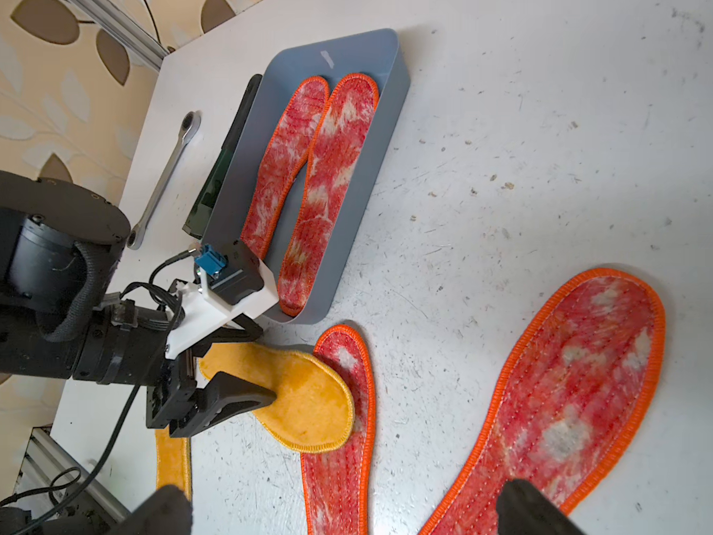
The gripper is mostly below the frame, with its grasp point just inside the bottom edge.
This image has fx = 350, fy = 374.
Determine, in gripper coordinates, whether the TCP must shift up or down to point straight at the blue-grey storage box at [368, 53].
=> Up.
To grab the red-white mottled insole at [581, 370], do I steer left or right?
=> Right.
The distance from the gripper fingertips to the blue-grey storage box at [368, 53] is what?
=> Approx. 379 mm.
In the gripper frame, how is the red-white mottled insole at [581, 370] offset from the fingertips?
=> 146 mm to the right, 39 mm down, 112 mm forward.
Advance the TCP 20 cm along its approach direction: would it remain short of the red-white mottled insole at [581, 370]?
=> No.
